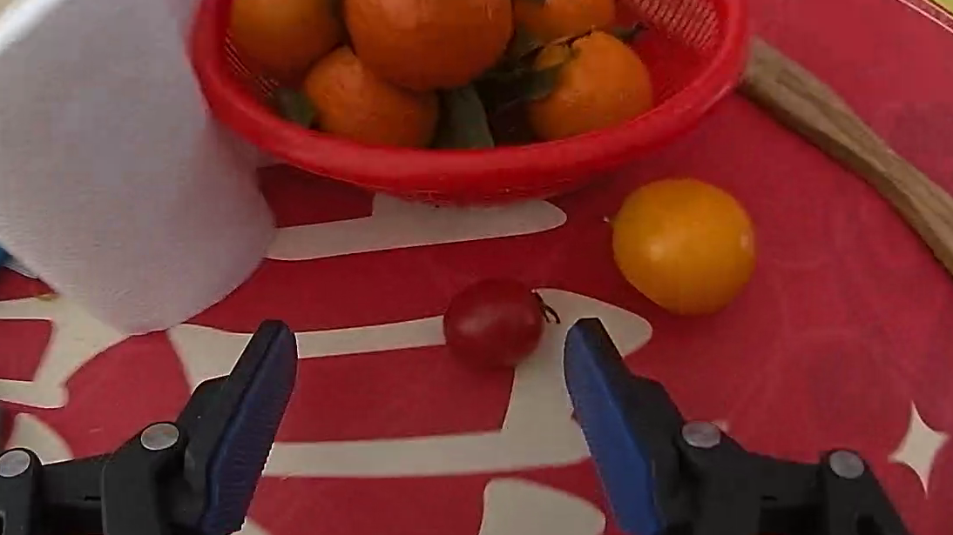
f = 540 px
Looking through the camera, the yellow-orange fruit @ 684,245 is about 11 cm away.
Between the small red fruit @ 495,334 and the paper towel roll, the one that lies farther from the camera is the small red fruit.
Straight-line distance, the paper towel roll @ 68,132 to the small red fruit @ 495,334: 10 cm.
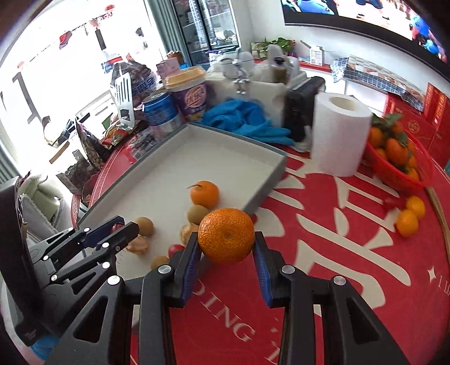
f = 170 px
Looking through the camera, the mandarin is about 10 cm away.
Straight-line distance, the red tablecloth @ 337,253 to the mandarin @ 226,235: 14 cm.
